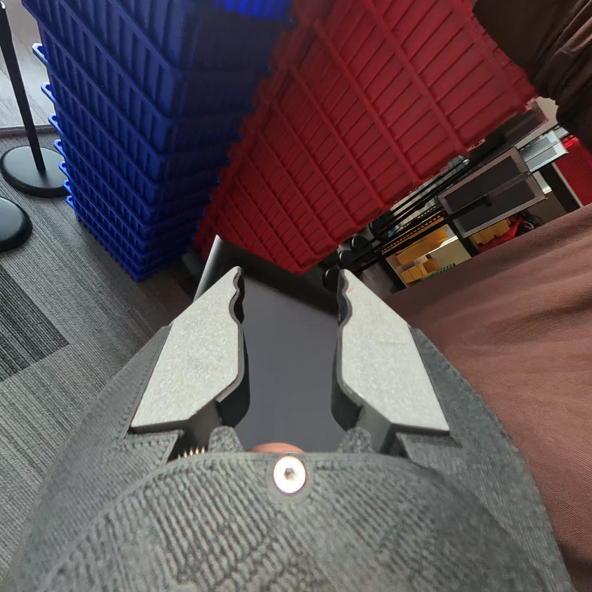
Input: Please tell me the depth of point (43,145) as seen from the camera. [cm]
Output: 111.8 cm
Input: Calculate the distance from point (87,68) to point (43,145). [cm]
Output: 91.2 cm
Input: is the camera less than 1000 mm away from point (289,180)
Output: yes
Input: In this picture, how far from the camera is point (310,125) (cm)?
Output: 66.6 cm
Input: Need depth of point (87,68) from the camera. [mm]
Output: 535 mm
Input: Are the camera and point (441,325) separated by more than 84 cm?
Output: no
